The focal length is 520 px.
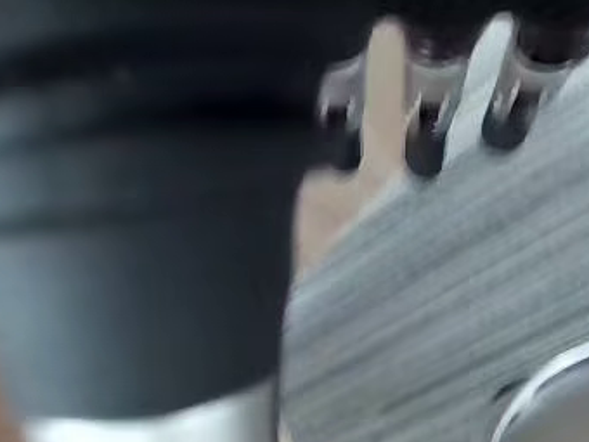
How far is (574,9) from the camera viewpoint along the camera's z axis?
0.079 m

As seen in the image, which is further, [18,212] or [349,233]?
[349,233]

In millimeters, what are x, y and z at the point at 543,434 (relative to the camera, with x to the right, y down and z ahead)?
(75, 64, 143)

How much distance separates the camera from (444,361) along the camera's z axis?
1.907 feet

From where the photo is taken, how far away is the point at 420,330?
60.6cm

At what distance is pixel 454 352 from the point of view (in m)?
0.577

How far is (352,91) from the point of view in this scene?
0.525ft

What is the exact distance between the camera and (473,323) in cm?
57.3

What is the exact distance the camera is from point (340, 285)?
2.223ft

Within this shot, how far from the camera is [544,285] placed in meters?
0.541

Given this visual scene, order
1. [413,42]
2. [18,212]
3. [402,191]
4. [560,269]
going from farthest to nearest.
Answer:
[402,191]
[560,269]
[413,42]
[18,212]

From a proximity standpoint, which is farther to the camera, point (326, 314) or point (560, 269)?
point (326, 314)

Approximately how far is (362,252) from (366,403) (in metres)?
0.193

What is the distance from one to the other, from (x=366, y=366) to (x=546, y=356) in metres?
0.215

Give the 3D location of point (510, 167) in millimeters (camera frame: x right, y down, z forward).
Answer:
(247, -61, 590)

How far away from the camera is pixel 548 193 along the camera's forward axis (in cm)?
56.1

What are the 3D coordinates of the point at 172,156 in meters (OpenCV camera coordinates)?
(-0.010, -0.005, 0.045)

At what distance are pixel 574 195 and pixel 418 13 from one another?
0.549 meters

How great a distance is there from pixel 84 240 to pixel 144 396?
1.6 centimetres

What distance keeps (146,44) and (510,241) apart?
23.11 inches

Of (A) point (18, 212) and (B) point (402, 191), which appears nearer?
(A) point (18, 212)

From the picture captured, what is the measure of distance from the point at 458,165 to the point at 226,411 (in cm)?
61.6

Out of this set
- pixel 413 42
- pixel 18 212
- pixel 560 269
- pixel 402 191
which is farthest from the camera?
pixel 402 191
